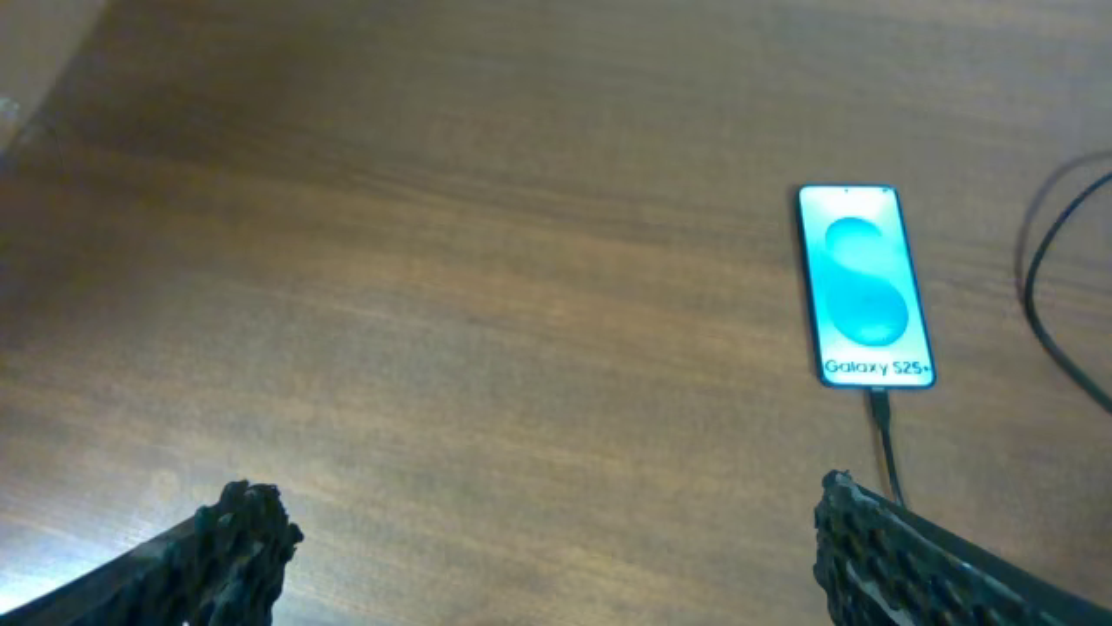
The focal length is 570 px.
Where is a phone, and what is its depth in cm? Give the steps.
Pixel: (862, 286)
Endpoints: (811, 295), (914, 278)
Span in the image = sqrt((914 - 811)**2 + (295 - 278)**2) = 104 px
Real span ~ 7.7 cm
Depth = focal length * real span / span in the image = 570 * 7.7 / 104 = 42.2 cm
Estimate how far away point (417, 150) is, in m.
0.46
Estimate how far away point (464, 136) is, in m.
0.47
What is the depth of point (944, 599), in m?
0.07
